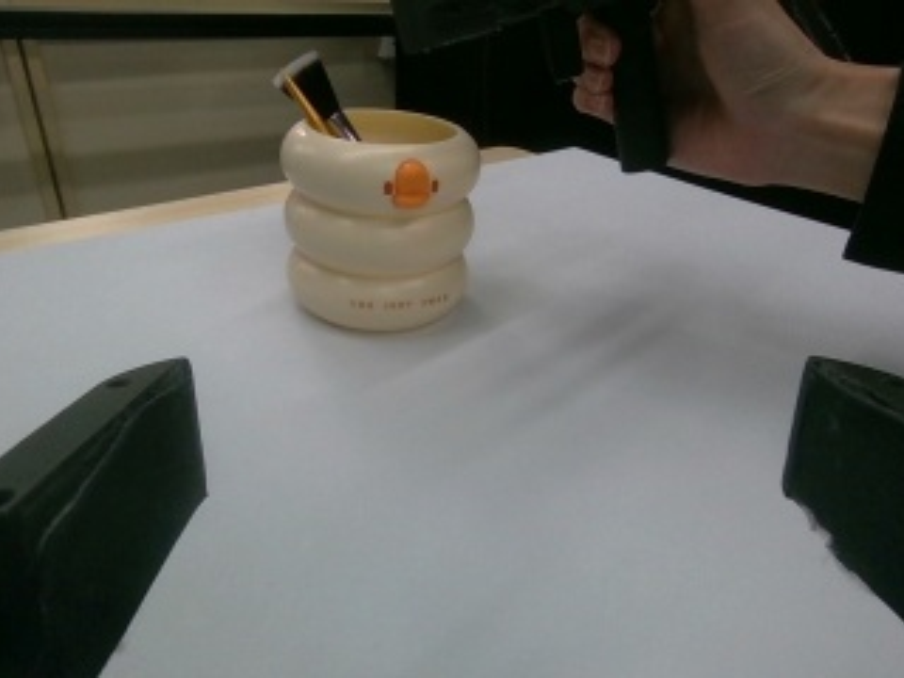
The camera sees the cream holder at a depth of 28.5 centimetres.
The cream holder has a width of 9.6 centimetres.
The makeup brush at 303,77 lies at roughly 30.3 centimetres from the camera.
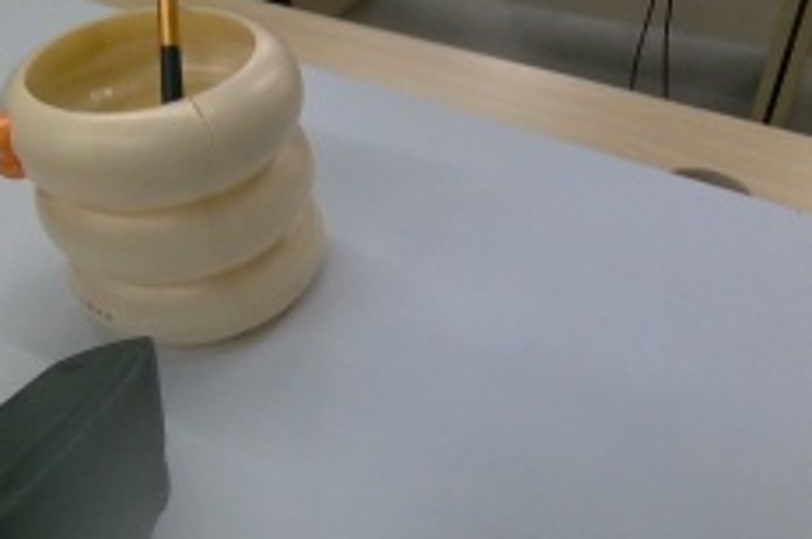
The camera sees the cup at a depth of 24.8 centimetres.
The cup has a width of 9.6 centimetres.
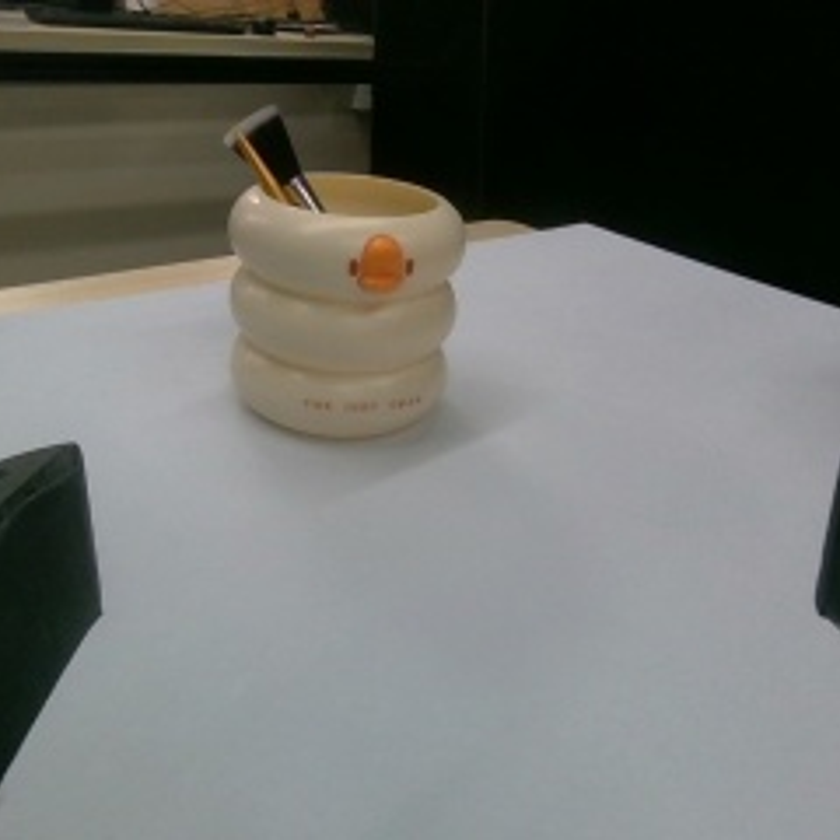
The camera sees the cream holder at 337,288 at a depth of 29.7 centimetres.
